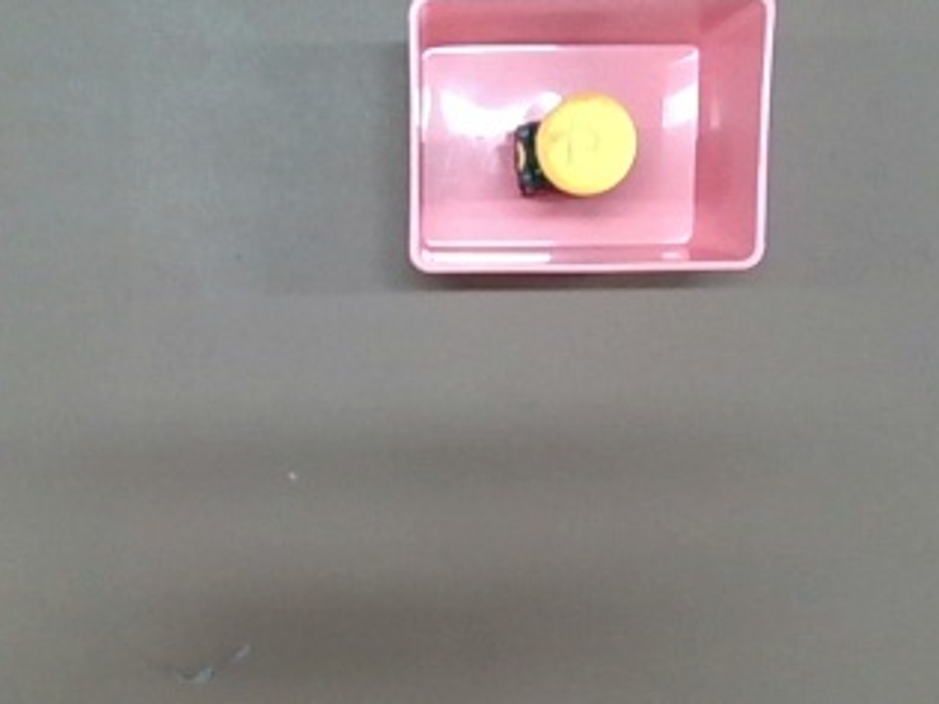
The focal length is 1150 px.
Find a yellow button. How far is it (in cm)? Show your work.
Location: (586, 147)
Opposite edges: (574, 93), (574, 197)
Size in pixels = 197 - 93 = 104 px
True size: about 4.0 cm
Distance = focal length * true size / size in pixels = 1150 * 4.0 / 104 = 44.2 cm
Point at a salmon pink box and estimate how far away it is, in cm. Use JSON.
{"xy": [735, 123], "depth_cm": 48.2}
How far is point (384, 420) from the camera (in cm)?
54.7
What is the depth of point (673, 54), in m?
0.52
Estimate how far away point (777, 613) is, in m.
0.57
